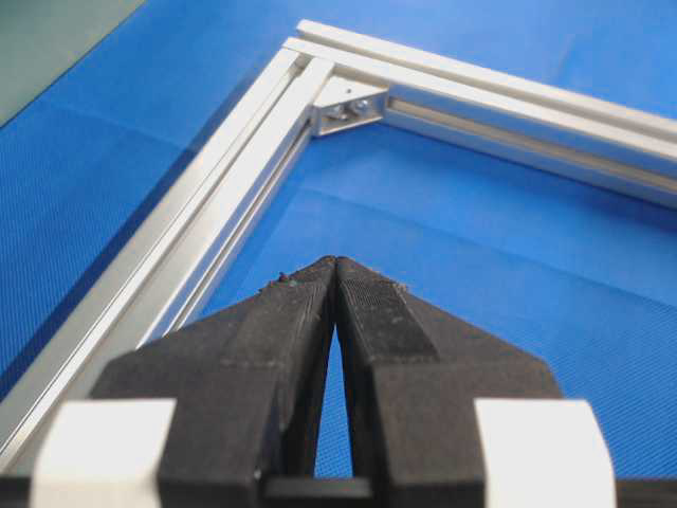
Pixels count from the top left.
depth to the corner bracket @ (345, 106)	33.7 centimeters.
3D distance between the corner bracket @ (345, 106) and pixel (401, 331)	26.0 centimeters.
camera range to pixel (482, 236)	30.5 centimeters.
